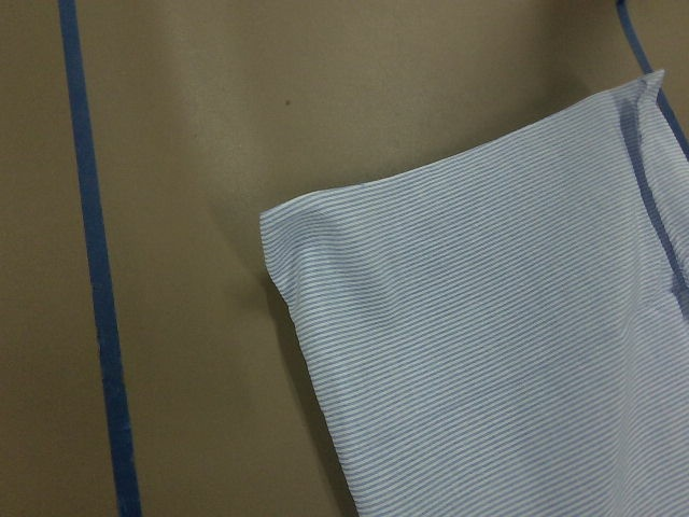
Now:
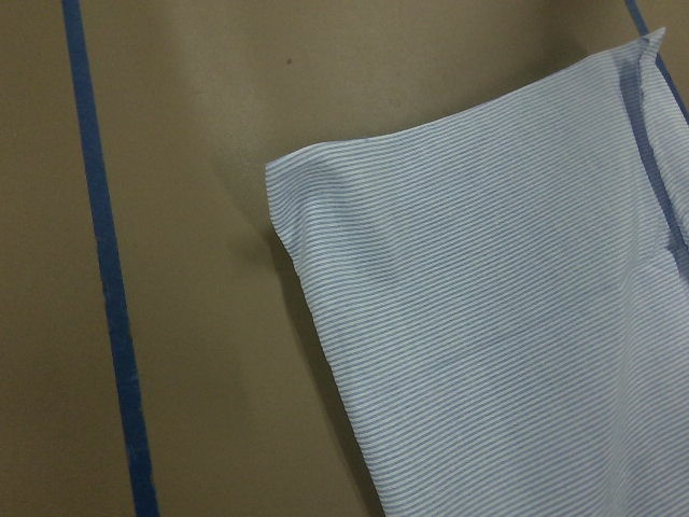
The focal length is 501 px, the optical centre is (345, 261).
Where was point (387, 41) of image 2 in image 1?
[386, 82]
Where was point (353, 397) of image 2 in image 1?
[347, 449]
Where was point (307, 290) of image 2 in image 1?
[301, 337]
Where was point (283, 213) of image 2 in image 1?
[278, 260]
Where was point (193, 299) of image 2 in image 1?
[186, 346]
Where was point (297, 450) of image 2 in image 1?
[289, 503]
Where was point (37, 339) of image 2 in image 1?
[28, 387]
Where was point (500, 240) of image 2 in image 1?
[498, 285]
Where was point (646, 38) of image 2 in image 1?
[645, 80]
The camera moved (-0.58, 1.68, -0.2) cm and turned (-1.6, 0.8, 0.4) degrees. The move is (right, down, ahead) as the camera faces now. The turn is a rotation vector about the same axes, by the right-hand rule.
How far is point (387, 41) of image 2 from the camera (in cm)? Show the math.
Same point in image 1: (386, 82)
Lens distortion: small
With the camera's turn undone = (386, 82) rotated by (1.6, -0.8, -0.4) degrees = (378, 66)
Shift in y = 66 - 41 = 25 px
Pixels from centre = 66 - 261 = -195 px
Depth = (focal length × move down - pixels from centre × move ahead) / shift = (501 × 1.68 - (-195) × (-0.2)) / 25 = (841.68 - 39) / 25 = 802.68 / 25 = 32.1 cm
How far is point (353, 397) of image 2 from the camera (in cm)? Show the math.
Same point in image 1: (347, 449)
Lens distortion: small
With the camera's turn undone = (347, 449) rotated by (1.6, -0.8, -0.4) degrees = (341, 433)
Shift in y = 433 - 397 = 36 px
Pixels from centre = 433 - 261 = 172 px
Depth = (focal length × move down - pixels from centre × move ahead) / shift = (501 × 1.68 - 172 × (-0.2)) / 36 = (841.68 - (-34.4)) / 36 = 876.08 / 36 = 24.3 cm
